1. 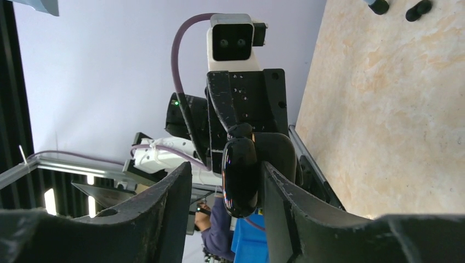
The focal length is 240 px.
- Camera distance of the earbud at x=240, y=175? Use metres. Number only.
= 0.140
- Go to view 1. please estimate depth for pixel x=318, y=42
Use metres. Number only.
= 0.658
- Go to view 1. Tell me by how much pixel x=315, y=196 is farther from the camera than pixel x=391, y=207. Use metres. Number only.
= 0.215
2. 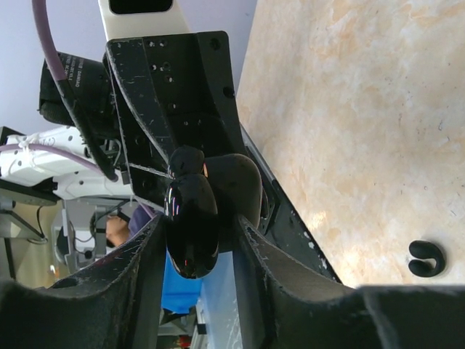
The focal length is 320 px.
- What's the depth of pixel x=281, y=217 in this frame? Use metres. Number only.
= 0.472
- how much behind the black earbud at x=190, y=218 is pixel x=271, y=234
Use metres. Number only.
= 0.368
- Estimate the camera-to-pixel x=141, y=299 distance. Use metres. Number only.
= 0.085
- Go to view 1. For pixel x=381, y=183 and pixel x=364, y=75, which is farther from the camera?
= pixel x=364, y=75
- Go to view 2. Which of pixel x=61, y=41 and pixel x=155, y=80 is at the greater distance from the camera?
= pixel x=61, y=41
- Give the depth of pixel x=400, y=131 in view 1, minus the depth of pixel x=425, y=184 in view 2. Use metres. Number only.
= 0.048
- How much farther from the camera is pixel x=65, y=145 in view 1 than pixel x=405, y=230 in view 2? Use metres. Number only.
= 0.619
